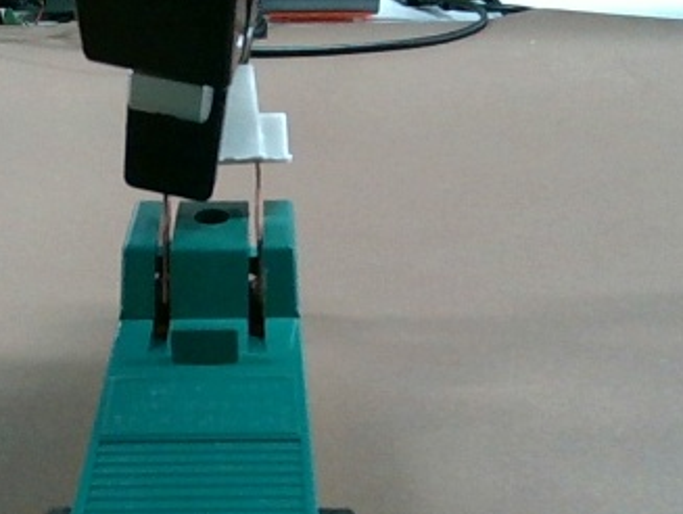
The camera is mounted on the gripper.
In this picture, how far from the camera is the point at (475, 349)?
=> 0.236 m
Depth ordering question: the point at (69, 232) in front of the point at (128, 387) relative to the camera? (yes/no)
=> No
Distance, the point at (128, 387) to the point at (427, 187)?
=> 0.202 m
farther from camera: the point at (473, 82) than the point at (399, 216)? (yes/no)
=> Yes
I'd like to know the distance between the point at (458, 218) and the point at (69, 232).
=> 0.147 m
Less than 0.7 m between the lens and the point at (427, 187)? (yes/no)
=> Yes
